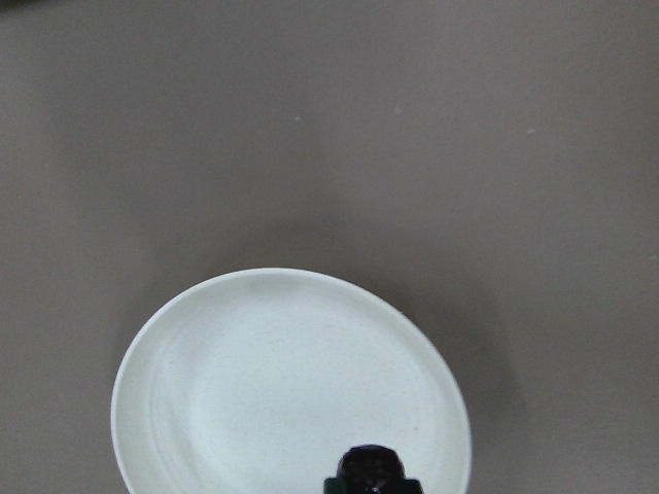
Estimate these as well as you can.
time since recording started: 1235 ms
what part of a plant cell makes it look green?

the chloroplasts

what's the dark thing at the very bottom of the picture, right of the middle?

probably part of the gripper

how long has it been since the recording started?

it's been 1235 ms since the recording started.

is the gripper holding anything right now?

it doesn't look like it's holding anything, though only a small dark part shows at the bottom edge.

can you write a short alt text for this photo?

an empty white plate on a plain grey-brown surface, with a dark object poking in at the bottom edge.

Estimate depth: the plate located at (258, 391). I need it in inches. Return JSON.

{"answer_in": 11.1}

